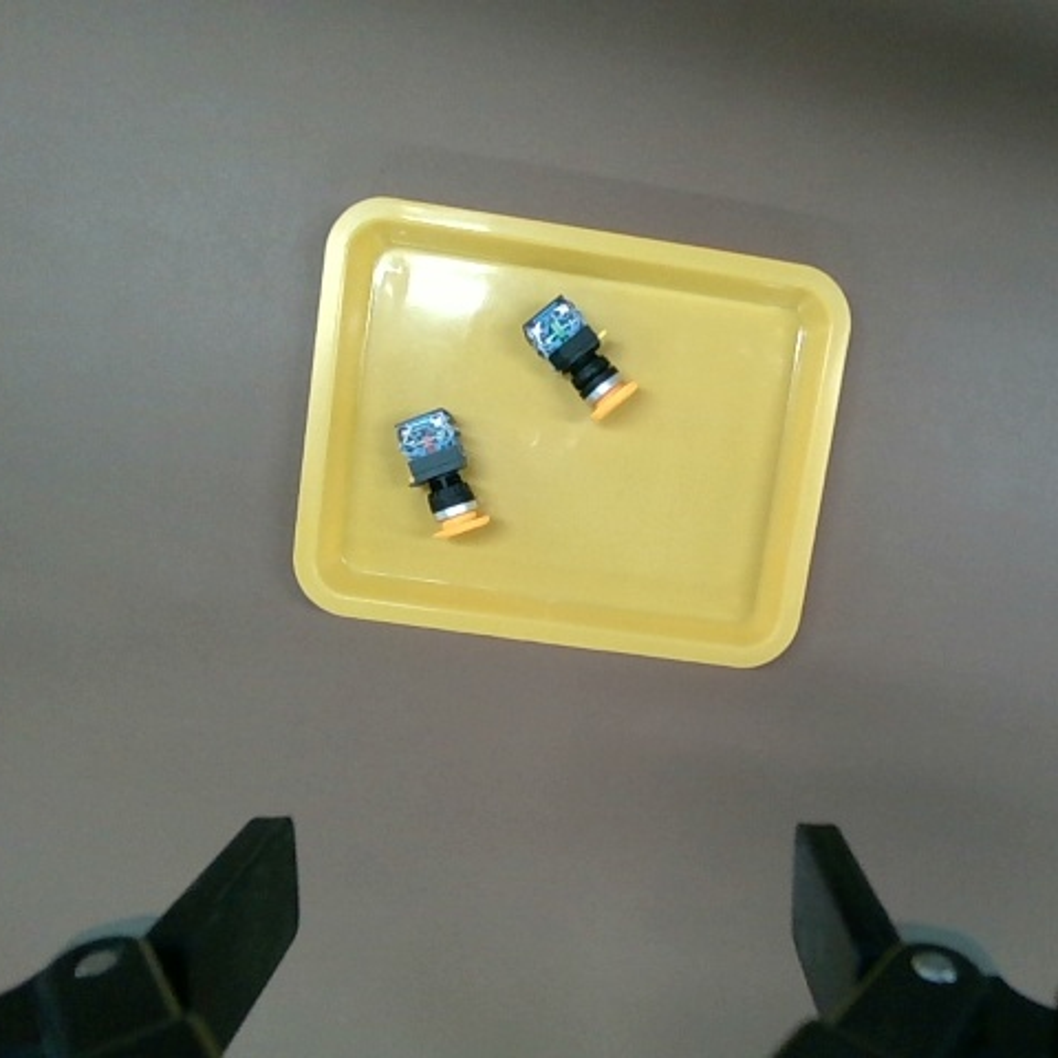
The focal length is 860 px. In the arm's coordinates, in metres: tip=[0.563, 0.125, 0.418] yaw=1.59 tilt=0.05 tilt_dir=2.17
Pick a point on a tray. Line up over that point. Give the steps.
Tray: at (651, 530)
Spot straight below the gripper: (564, 564)
Gap right in the image ≈ 0.060 m
Gap up in the image ≈ 0.023 m
Image right, in the arm's axes = (cos(yaw), sin(yaw)) = (cos(1.59), sin(1.59)) = (-0.019, 1.000)
Image up, in the arm's axes = (-sin(yaw), cos(yaw)) = (-1.000, -0.019)
Move = gap right · image right + gap up · image up = 0.060 · (-0.019, 1.000) + 0.023 · (-1.000, -0.019) = (-0.024, 0.060) m
Goal = tip + move = (0.563, 0.125) + (-0.024, 0.060) = (0.539, 0.185) m
Distance to move = √((-0.024)² + 0.060²) = 0.065 m
Lined up already (within 0.02 m)? 0.065 ≥ 0.02, so no
